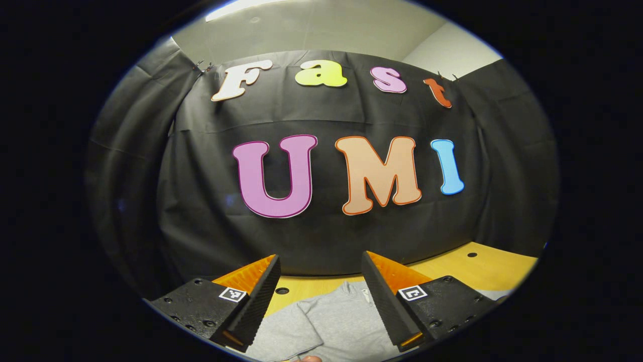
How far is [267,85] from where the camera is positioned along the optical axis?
0.60 meters

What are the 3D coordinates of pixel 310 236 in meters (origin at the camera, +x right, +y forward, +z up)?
(-0.038, 0.561, -0.222)

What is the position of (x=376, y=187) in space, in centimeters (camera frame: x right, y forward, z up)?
(20.1, 55.9, -1.6)

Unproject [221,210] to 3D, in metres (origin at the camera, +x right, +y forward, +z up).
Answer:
(-0.388, 0.535, -0.122)

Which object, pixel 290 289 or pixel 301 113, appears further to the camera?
pixel 301 113

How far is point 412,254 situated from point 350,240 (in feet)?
0.92

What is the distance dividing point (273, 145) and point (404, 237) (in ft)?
2.11

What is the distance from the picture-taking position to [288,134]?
0.57 metres

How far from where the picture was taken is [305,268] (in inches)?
21.99

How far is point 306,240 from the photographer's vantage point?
0.56 meters

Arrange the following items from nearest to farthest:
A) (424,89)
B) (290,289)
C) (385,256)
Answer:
(290,289)
(385,256)
(424,89)

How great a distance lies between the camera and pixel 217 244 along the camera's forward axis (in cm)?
52.1

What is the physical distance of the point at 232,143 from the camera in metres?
0.56

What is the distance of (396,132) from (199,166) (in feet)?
2.76

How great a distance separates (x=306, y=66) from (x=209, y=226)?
3.183ft

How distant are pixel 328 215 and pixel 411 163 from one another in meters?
0.40

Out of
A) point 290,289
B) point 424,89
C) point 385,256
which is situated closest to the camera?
point 290,289

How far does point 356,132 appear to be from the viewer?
59.0 centimetres

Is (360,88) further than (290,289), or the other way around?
(360,88)

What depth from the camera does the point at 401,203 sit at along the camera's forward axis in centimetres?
55.1

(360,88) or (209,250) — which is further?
(360,88)

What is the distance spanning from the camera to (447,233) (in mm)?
506

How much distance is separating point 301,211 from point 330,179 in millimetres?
166
